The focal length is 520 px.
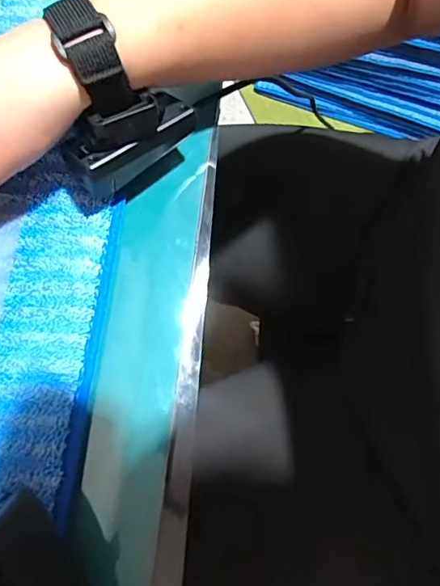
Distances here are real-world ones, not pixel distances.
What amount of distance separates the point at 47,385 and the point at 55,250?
0.068 meters

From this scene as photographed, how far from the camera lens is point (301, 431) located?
43.7cm

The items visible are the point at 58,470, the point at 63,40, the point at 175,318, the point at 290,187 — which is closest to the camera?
the point at 63,40

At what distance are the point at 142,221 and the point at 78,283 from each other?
0.052 m

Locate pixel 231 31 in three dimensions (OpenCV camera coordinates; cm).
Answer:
(0.6, -13.2, 24.4)

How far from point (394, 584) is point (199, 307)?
252mm

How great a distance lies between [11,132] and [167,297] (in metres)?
0.118

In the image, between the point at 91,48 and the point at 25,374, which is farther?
the point at 25,374

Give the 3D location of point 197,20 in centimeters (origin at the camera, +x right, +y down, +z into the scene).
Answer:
(-1.1, -13.3, 23.4)

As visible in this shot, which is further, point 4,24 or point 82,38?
point 4,24

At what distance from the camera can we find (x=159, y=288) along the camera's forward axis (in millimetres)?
292

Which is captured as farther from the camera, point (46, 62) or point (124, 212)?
point (124, 212)

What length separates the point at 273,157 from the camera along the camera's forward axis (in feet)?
1.574

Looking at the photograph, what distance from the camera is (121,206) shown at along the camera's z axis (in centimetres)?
29.7

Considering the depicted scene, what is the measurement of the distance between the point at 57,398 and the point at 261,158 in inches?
11.95

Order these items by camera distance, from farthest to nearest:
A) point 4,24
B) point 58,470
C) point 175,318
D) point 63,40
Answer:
1. point 4,24
2. point 175,318
3. point 58,470
4. point 63,40

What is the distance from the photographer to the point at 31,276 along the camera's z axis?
0.909 ft

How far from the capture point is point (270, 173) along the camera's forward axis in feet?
1.526

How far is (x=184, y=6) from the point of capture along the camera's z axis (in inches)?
9.14

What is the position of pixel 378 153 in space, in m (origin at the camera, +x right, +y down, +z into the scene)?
(0.148, -0.130, 0.470)

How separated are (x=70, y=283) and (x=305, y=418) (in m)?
0.241

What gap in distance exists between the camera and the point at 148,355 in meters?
0.285

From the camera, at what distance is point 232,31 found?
0.243 metres
